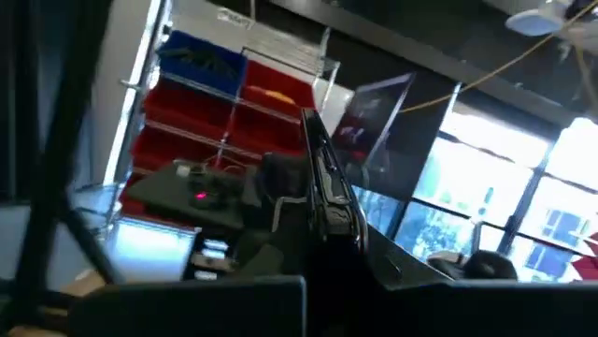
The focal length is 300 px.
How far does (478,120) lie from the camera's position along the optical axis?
389.5 cm

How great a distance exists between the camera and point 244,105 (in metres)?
2.629

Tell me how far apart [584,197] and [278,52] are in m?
4.698

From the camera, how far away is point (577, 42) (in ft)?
11.010

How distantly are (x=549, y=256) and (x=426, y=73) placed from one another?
10.929 ft

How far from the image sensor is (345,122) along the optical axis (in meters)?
1.338

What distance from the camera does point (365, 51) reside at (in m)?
3.462

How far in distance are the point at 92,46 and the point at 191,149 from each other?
7.052 feet

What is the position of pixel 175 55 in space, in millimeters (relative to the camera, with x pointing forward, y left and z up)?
(2446, 1018, 920)

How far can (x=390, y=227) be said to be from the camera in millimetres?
3953

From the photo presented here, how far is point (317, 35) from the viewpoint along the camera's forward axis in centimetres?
334.1

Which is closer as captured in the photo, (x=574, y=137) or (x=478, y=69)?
(x=478, y=69)

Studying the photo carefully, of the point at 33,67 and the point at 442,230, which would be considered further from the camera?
the point at 442,230

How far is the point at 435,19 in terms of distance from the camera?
3.424m

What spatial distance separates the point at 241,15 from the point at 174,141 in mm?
1424

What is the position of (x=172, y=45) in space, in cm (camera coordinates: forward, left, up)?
(248.9, 106.0, 102.2)

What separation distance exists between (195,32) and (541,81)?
4.077m

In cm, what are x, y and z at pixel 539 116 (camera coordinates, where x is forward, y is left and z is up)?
(385.5, -305.8, 67.9)

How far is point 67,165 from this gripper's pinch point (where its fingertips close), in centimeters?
54.3

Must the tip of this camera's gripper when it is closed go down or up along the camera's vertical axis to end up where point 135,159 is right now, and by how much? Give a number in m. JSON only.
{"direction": "up", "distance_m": 0.097}

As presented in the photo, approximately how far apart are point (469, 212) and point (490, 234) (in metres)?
0.475

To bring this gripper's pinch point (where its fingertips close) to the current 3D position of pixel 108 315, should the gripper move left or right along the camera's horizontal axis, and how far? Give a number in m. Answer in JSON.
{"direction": "left", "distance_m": 0.033}

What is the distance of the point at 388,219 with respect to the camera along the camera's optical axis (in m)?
3.942

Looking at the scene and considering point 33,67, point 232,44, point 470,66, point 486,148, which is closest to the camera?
point 33,67

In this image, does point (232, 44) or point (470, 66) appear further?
point (470, 66)

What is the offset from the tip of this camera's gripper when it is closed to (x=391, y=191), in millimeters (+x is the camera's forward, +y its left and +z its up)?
(3771, -1138, -259)

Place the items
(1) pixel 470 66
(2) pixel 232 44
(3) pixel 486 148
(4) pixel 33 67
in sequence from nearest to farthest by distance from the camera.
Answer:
(4) pixel 33 67 < (2) pixel 232 44 < (1) pixel 470 66 < (3) pixel 486 148
